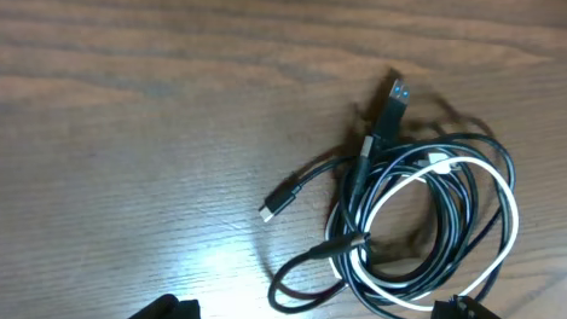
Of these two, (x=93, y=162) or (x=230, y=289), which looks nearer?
(x=93, y=162)

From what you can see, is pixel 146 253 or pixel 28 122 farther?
pixel 146 253

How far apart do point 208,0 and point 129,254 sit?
15.6cm

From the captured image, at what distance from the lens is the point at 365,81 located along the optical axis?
256 millimetres

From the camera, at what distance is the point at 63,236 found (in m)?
0.23

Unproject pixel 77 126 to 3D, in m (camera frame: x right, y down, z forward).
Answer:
(-0.113, -0.018, 0.227)

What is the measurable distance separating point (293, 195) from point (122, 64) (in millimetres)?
123

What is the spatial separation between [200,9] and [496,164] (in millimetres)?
233

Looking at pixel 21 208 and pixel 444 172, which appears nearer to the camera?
pixel 21 208

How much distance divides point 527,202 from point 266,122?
22.0 centimetres

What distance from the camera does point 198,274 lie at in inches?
9.96

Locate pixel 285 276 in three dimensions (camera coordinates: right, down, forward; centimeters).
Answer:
(0.2, 8.0, 26.5)

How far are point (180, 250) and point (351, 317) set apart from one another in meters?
0.13

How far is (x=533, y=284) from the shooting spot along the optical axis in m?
0.31

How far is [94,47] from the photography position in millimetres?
223

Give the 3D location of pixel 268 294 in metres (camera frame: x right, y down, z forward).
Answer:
(-0.010, 0.092, 0.264)

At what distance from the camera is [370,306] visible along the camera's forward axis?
25.3 cm

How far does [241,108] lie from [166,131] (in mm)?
46

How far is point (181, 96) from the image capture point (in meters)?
0.23

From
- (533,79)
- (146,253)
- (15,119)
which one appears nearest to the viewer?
(15,119)

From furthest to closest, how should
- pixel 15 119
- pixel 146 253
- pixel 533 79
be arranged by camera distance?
pixel 533 79 → pixel 146 253 → pixel 15 119

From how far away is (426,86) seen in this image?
265mm

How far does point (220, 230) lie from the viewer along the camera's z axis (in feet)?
0.82
